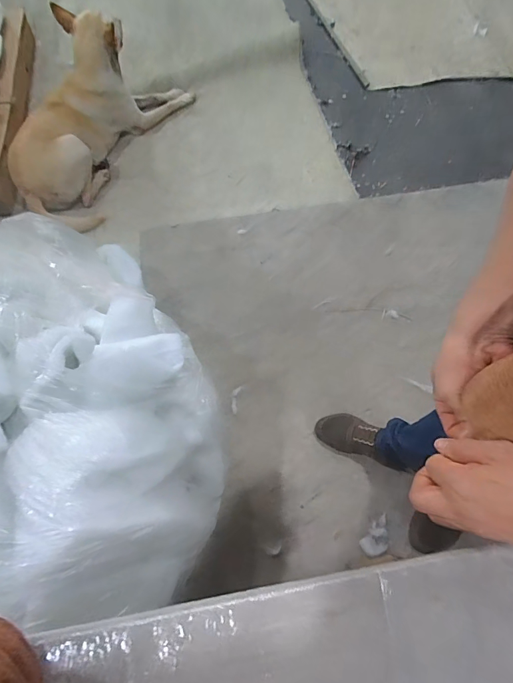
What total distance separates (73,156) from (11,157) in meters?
0.18

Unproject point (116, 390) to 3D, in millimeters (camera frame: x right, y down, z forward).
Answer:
(-278, 97, 747)

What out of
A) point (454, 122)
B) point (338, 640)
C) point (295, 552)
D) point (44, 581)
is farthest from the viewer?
point (454, 122)

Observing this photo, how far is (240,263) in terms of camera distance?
1.30 meters

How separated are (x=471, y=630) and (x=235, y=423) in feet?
2.63

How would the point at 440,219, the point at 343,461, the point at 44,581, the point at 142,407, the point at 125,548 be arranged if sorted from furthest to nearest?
the point at 440,219, the point at 343,461, the point at 142,407, the point at 125,548, the point at 44,581

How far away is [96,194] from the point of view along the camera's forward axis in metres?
1.38

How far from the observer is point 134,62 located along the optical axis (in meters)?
1.69

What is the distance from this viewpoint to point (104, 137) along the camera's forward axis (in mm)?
1384

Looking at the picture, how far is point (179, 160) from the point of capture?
59.08 inches

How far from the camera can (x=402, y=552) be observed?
0.97 meters

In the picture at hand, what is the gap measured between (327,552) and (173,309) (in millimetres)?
840

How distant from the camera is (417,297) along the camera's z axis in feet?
4.14

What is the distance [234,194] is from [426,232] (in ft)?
2.38

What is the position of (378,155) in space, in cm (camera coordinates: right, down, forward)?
(49.3, -75.2, 151.7)

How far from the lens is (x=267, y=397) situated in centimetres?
111.4

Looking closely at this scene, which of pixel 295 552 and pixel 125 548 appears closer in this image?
pixel 125 548

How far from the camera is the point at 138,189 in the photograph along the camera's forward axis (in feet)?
4.64

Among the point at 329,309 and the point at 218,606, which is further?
the point at 329,309

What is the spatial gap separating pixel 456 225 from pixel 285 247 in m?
0.63

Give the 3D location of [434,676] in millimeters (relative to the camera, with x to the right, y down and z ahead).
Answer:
(141, 264, 288)

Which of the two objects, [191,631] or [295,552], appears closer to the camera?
[191,631]

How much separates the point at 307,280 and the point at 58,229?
75.4 centimetres
